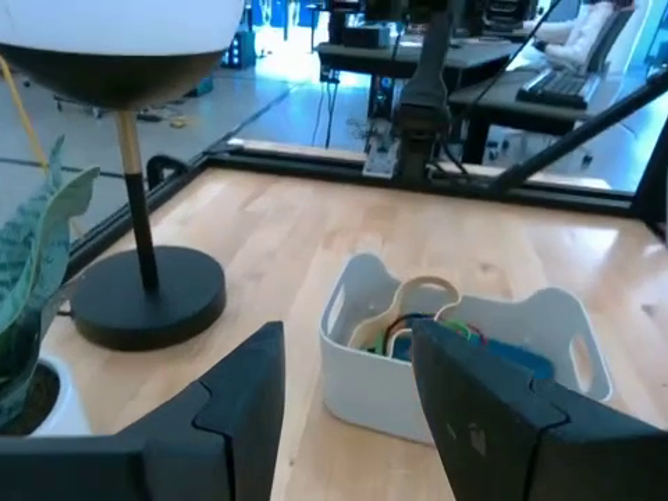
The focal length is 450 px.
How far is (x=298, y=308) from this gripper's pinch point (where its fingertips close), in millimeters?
370

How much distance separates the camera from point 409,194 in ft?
2.490

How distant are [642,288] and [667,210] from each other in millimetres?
219

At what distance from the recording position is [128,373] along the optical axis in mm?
377

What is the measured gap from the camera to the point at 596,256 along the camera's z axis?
61.7cm

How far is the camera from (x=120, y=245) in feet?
1.802

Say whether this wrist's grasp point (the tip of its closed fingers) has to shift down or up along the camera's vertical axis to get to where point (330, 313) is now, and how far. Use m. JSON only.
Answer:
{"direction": "down", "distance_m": 0.031}

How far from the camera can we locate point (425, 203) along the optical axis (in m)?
0.729

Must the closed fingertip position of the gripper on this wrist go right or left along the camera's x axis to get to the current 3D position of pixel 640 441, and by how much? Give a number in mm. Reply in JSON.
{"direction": "right", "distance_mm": 27}

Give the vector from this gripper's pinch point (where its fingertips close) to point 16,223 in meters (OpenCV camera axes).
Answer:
(-0.181, -0.035, 0.129)

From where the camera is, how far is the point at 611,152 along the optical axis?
11.103ft

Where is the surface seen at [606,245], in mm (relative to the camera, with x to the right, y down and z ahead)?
(376, -7, 647)

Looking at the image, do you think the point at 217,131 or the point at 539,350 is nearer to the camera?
the point at 539,350

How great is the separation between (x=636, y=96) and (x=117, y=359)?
0.749 meters

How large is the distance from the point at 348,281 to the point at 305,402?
112 mm

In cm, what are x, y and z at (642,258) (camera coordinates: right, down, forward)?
(40.8, 1.0, 62.2)

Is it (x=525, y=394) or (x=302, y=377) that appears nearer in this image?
(x=525, y=394)

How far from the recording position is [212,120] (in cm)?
376.1

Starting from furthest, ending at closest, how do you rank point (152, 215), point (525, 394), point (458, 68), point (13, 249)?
1. point (458, 68)
2. point (152, 215)
3. point (13, 249)
4. point (525, 394)

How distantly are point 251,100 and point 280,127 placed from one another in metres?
1.072

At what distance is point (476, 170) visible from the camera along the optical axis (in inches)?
34.12

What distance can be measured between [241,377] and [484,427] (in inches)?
1.58

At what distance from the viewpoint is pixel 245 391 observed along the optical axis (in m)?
0.069

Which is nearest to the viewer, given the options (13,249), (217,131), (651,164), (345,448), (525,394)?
(525,394)

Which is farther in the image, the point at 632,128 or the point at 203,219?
the point at 632,128

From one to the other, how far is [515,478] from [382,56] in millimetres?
1334

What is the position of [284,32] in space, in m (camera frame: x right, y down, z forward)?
(-0.573, -2.493, 5.133)
